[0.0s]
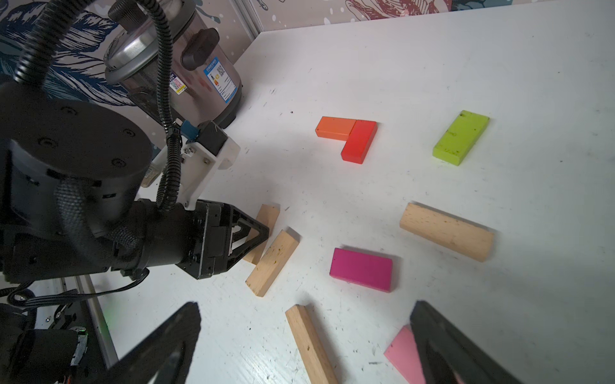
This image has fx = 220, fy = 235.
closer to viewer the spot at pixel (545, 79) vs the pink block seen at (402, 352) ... The pink block seen at (402, 352).
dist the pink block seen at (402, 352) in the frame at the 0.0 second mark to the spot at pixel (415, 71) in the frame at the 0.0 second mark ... 352 mm.
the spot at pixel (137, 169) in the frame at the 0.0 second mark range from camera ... 130 mm.
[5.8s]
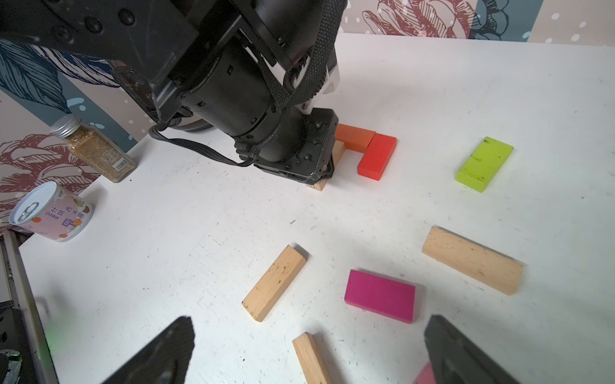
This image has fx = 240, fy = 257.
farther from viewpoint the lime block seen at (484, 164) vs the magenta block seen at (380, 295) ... The lime block.
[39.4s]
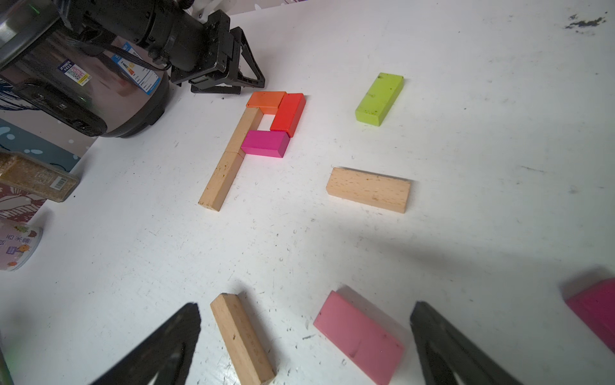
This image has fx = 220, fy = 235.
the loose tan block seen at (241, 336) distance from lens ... 175 mm.
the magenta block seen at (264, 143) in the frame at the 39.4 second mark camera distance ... 277 mm.
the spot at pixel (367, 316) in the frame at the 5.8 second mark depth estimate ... 225 mm.
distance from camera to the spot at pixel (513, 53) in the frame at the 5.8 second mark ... 360 mm.
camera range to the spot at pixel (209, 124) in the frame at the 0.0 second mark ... 232 mm.
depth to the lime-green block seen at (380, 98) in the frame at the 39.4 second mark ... 245 mm.
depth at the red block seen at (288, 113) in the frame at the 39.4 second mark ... 286 mm.
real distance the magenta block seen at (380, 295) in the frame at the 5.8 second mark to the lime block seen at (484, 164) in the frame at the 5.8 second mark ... 178 mm.
